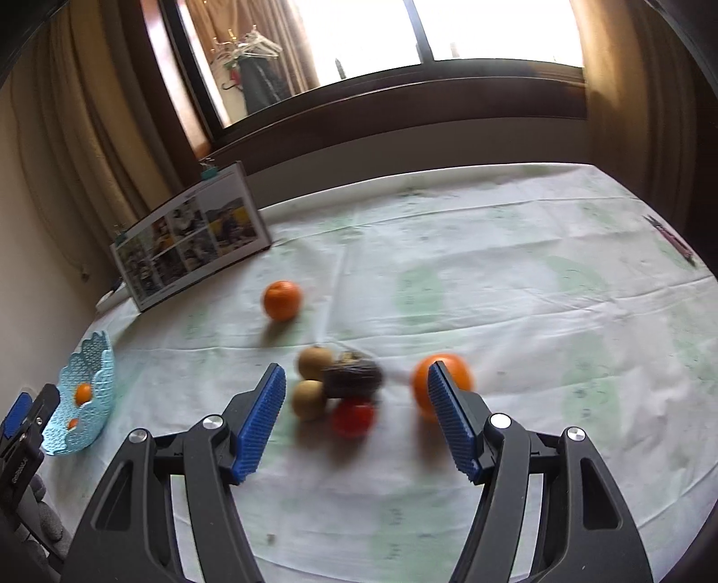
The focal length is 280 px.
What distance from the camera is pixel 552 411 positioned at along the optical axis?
127mm

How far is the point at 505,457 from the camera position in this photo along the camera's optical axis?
2.22 inches

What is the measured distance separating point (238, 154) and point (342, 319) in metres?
0.699

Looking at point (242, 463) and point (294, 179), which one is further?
point (294, 179)

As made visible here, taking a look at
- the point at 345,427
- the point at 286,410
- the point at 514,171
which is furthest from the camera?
the point at 514,171

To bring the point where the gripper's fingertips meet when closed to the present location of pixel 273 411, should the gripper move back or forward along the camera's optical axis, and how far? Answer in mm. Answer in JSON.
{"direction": "back", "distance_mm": 32}

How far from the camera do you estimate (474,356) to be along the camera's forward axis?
0.175 meters

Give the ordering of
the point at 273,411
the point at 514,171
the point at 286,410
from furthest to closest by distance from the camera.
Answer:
1. the point at 514,171
2. the point at 286,410
3. the point at 273,411

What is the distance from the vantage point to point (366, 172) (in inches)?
26.44

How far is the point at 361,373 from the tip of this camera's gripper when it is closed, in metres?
0.028

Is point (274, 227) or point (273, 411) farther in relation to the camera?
point (274, 227)

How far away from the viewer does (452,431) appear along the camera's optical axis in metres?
0.081

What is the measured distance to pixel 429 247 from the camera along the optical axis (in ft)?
0.928

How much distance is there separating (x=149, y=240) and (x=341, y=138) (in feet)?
1.694

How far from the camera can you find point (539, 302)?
0.616ft

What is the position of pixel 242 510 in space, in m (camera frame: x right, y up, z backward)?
(-0.076, -0.143, -0.132)

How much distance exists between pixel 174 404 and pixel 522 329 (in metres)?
0.317

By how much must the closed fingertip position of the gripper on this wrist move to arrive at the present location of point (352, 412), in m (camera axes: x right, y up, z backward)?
(-0.003, -0.032, -0.023)

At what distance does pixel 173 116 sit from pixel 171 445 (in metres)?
0.940

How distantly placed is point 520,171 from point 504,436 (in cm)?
44.0

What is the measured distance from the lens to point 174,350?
0.281 meters

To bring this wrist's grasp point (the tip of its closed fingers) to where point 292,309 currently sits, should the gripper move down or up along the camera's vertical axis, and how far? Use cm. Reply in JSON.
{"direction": "up", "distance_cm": 2.4}

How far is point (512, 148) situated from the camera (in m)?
0.558

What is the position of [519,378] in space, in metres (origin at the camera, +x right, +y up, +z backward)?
(0.106, -0.053, -0.151)

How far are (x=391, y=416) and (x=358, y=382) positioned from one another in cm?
3.4

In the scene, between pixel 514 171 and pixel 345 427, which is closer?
pixel 345 427

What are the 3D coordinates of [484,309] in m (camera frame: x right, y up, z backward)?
(0.101, -0.011, -0.202)
